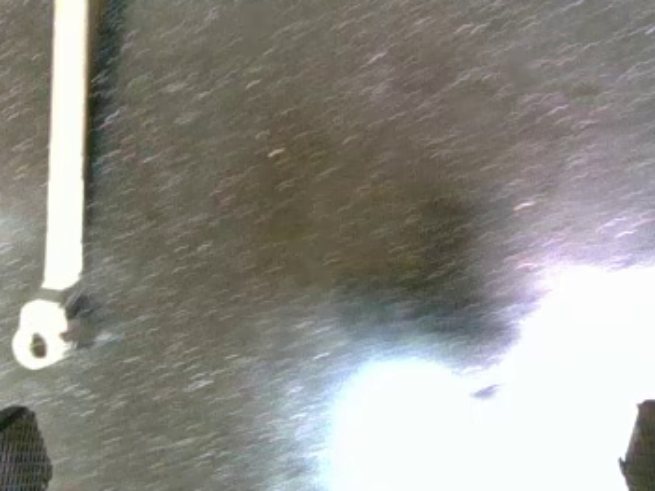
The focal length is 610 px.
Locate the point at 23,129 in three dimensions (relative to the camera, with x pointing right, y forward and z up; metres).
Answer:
(-0.126, 0.246, 0.048)

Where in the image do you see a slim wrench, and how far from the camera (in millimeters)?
[69,146], 233 millimeters

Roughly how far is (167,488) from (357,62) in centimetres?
17.7

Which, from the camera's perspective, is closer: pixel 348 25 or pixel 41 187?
pixel 348 25

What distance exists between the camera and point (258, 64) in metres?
0.23

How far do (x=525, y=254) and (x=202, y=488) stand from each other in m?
0.15

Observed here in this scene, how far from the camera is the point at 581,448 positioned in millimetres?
205

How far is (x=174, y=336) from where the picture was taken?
23.3 centimetres

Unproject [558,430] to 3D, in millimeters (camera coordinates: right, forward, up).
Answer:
(78, 206, -62)

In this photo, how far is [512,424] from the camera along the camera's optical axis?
209 mm

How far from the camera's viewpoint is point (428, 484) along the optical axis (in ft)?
0.71

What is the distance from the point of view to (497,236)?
210 mm

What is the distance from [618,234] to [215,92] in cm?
15.3

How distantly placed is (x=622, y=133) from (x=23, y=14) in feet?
0.78

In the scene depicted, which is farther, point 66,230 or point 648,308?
point 66,230

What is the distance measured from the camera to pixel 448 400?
0.21m

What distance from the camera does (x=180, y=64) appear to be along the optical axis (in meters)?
0.23
